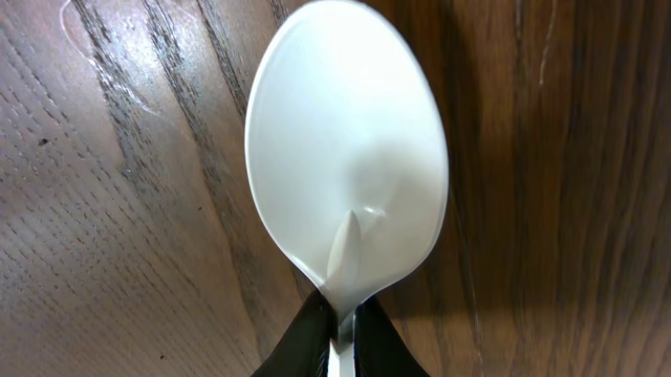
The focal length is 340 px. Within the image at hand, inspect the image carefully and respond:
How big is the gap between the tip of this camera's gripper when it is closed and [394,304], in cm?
1.7

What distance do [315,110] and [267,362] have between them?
0.05 m

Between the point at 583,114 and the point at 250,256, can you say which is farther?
the point at 250,256

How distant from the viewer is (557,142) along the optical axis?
69 millimetres

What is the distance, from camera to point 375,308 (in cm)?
8.0

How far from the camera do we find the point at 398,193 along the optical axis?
7.6 cm

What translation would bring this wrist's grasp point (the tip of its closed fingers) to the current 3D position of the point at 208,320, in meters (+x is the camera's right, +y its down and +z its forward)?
(-0.039, 0.007, 0.010)

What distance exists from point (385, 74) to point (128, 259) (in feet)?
0.27

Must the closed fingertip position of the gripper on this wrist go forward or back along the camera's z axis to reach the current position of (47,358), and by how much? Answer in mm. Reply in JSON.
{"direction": "forward", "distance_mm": 26}

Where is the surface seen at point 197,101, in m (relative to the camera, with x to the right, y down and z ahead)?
(-0.028, -0.018, 0.069)

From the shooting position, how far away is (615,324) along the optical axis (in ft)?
0.32

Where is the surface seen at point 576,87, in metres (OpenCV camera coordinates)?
(0.045, -0.019, 0.063)

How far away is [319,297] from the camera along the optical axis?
0.282 feet

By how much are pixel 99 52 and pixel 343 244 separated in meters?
0.06

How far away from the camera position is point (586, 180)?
0.07 metres

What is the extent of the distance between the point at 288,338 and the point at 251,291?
34mm

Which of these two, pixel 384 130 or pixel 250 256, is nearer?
pixel 384 130

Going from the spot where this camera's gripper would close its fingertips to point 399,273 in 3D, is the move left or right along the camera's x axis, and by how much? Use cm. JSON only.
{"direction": "right", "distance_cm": 1.7}

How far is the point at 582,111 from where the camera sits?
2.59 inches

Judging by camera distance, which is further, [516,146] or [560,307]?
[560,307]

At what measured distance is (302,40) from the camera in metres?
0.06

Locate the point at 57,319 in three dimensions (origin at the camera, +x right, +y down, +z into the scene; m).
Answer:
(-0.091, 0.042, 0.109)

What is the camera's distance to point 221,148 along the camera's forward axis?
7.4 cm

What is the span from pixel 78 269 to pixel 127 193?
0.04m

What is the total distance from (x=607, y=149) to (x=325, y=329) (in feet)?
0.23
